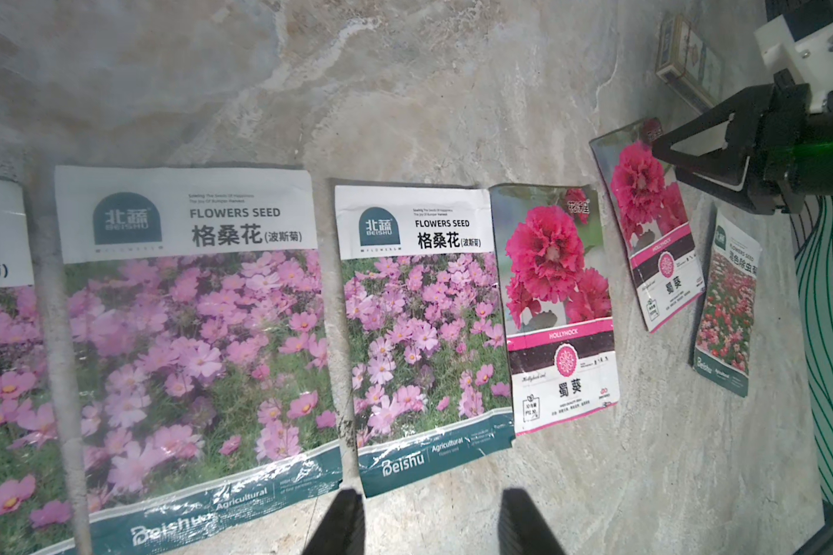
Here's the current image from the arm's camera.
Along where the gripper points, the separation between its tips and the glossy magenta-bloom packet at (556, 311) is 20 centimeters.
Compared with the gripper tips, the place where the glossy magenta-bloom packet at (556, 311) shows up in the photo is higher.
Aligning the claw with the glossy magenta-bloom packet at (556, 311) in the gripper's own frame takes 10 centimeters right and 8 centimeters down.
